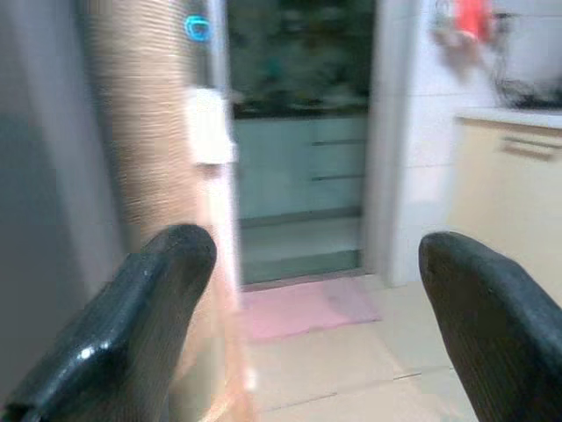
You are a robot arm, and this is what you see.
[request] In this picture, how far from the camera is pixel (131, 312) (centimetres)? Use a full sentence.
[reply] The camera is separated from pixel (131, 312) by 6.2 cm.
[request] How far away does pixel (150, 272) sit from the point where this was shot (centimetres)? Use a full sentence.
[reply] Seen from the camera, pixel (150, 272) lies at a depth of 7.0 cm.
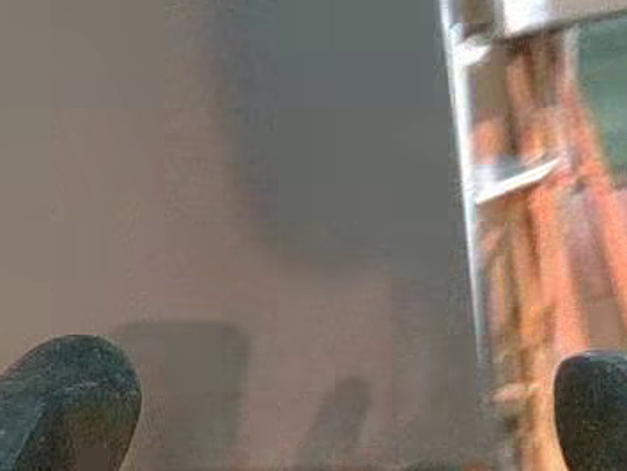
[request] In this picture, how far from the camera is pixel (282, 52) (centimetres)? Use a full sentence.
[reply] The camera is separated from pixel (282, 52) by 18.0 cm.
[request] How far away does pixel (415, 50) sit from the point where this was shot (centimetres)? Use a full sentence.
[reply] Seen from the camera, pixel (415, 50) lies at a depth of 17.4 cm.
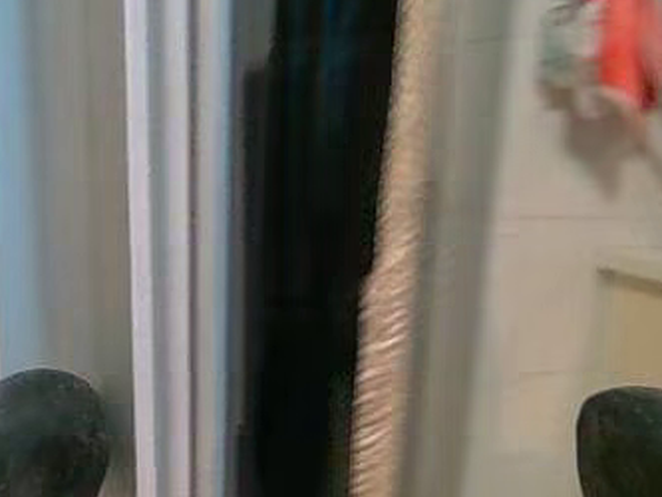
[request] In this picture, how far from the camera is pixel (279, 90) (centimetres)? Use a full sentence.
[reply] The camera is separated from pixel (279, 90) by 9.0 cm.
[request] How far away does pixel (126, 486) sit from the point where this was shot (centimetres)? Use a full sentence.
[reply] Seen from the camera, pixel (126, 486) lies at a depth of 9.7 cm.
